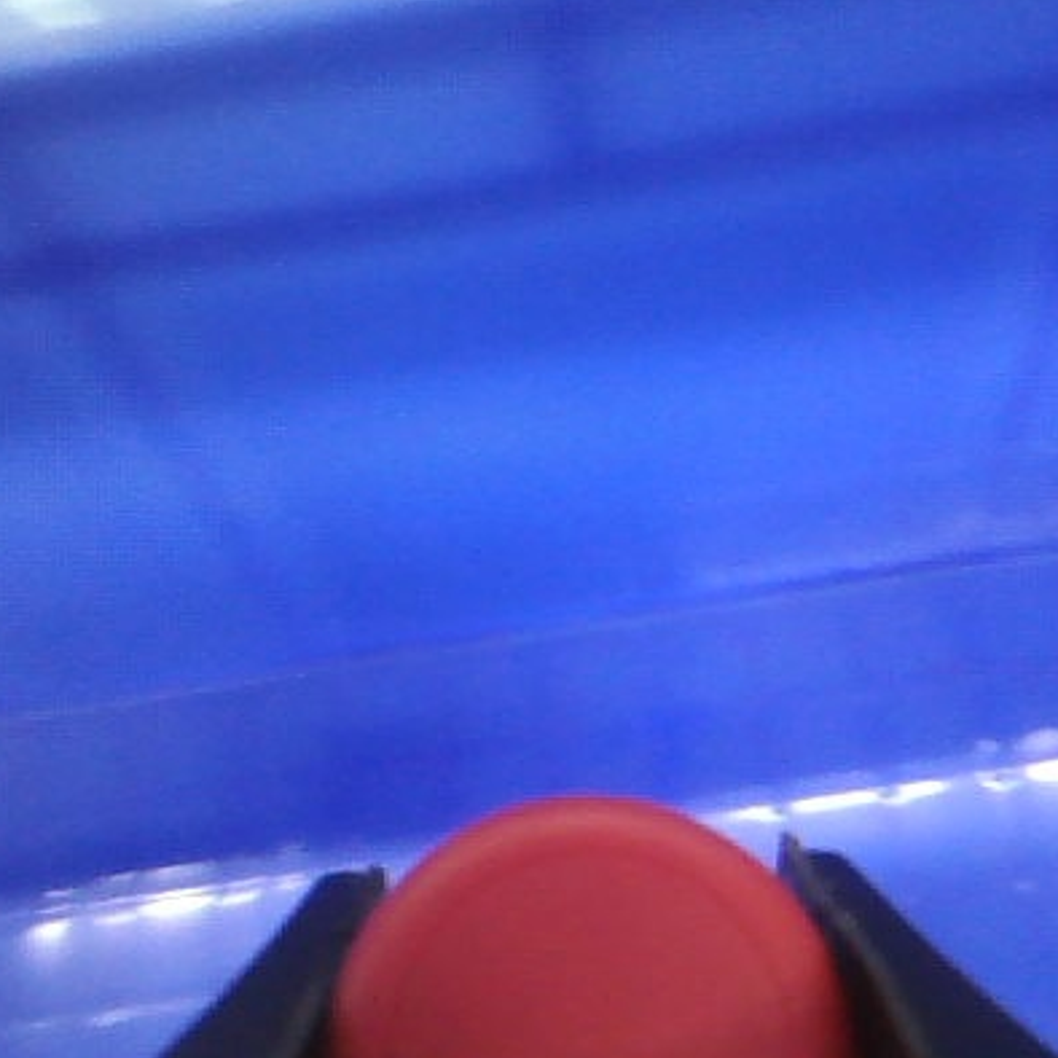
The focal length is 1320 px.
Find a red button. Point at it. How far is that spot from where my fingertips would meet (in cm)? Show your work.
Where the fingertips would meet: pixel (592, 963), depth ≈ 11.7 cm
Red button: pixel (594, 1032), depth ≈ 8.9 cm
Ahead = object depth − fingertip depth = 8.9 − 11.7 = -2.8 cm
Right of the fingertips ≈ -0.1 cm
Down from the fingertips ≈ -0.3 cm
Distance = √(ahead² + right² + down²) = √((-2.8)² + (-0.1)² + (-0.3)²) = 2.8 cm
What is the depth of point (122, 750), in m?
0.285
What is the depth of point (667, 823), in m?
0.097
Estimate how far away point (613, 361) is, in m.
0.209
